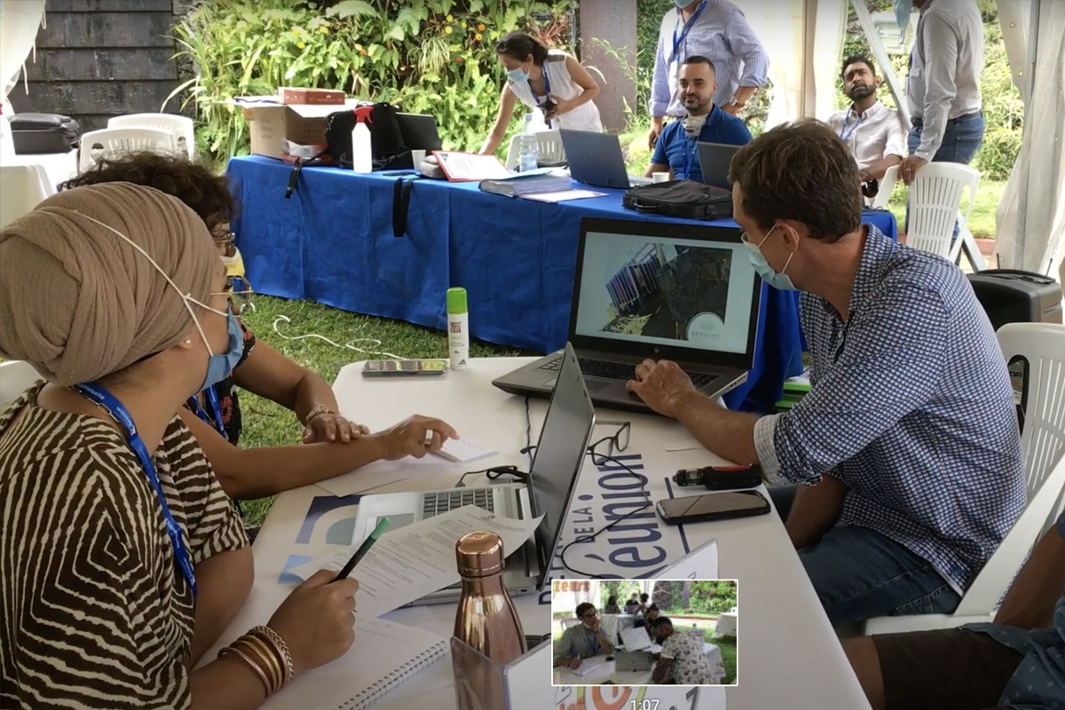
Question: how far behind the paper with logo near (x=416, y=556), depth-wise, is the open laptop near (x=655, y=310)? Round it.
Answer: 0.6 m.

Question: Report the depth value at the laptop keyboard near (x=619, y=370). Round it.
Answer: 2.1 m.

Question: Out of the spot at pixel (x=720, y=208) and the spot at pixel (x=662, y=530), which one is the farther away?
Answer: The spot at pixel (x=720, y=208).

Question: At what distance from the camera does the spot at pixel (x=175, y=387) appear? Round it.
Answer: 1.4 m.

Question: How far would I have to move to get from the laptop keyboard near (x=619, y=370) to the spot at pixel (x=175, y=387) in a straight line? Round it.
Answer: 0.9 m.

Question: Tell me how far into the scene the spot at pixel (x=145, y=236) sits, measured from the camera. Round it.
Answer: 1.3 m.

